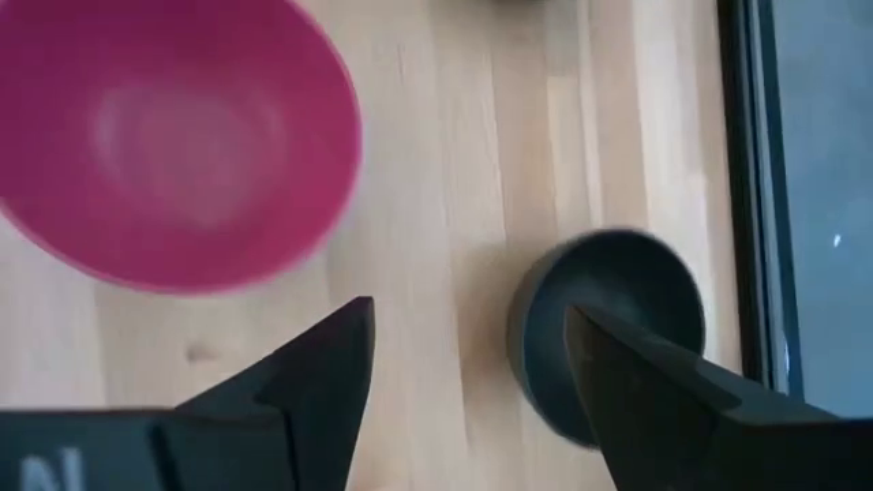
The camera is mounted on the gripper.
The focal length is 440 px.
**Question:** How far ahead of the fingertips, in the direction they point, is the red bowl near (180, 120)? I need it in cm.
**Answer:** 17.3

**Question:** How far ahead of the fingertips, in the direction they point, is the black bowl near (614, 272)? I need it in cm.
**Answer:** 22.8

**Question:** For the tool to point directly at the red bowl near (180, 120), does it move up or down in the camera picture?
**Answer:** up

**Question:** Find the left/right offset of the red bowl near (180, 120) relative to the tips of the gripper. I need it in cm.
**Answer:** left: 16.3

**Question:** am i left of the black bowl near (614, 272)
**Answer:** Yes.

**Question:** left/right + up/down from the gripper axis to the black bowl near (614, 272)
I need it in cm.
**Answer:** right: 13.3 / down: 9.0

